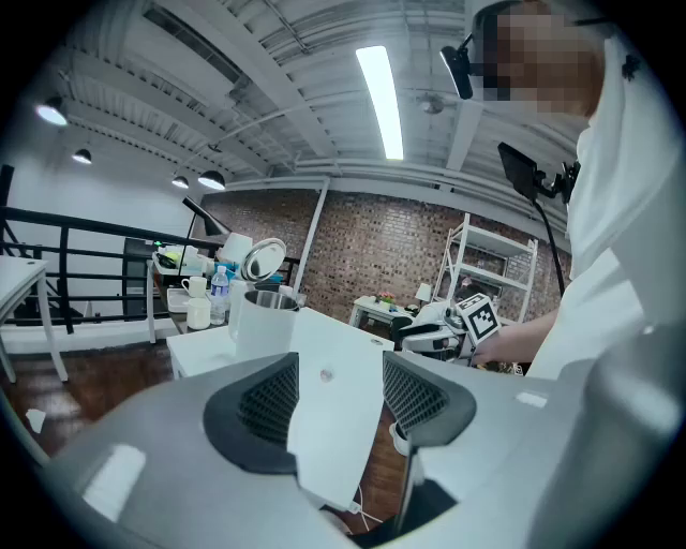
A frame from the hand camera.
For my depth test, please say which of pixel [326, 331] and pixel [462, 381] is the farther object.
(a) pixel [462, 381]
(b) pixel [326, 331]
(b)

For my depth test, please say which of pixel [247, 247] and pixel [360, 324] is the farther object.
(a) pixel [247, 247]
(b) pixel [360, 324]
(b)

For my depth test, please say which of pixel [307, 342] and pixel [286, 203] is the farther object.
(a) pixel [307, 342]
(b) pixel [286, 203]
(b)

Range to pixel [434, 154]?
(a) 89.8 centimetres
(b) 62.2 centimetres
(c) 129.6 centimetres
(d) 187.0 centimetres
(d)

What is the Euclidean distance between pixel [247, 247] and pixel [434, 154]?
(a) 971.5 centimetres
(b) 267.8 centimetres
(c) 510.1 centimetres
(b)

